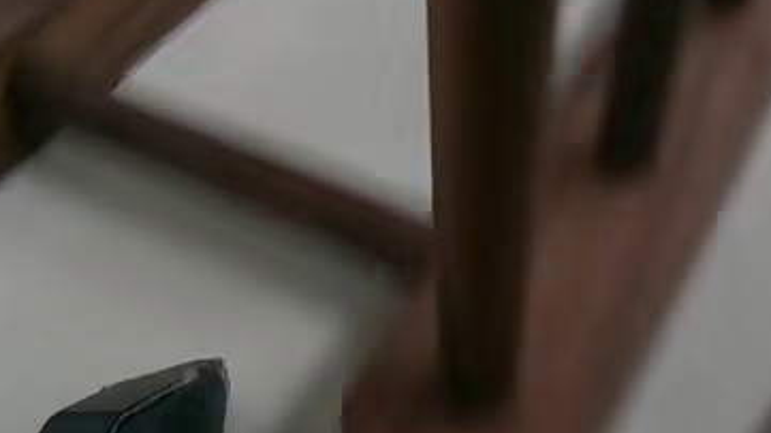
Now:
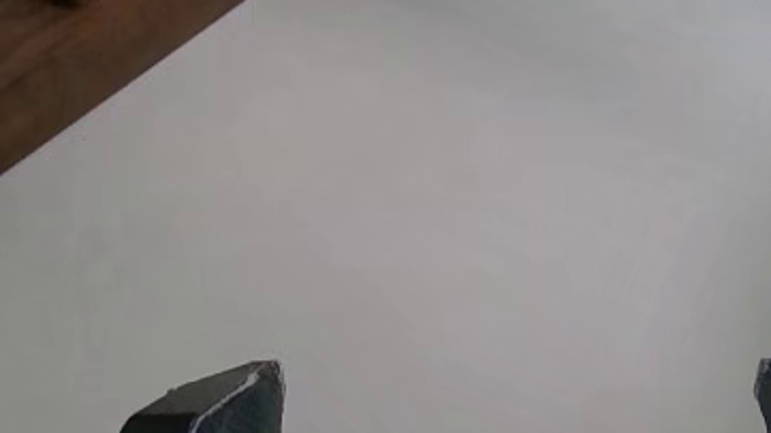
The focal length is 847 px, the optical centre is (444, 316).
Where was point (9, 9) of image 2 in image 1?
moved
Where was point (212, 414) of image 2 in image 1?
on the gripper
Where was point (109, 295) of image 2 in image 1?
out of view
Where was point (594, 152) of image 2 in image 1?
out of view
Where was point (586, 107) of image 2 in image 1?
out of view
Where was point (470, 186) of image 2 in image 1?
out of view
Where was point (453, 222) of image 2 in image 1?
out of view
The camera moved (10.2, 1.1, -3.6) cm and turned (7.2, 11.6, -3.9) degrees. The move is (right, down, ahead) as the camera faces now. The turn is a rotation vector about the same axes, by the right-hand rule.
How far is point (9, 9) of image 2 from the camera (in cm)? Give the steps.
Match in image 1: it moved, so can't triangulate
Depth by eye: about 19.1 cm
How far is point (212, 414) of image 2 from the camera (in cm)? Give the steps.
Match in image 1: it moves with the camera, so can't triangulate
Depth by eye: about 8.0 cm
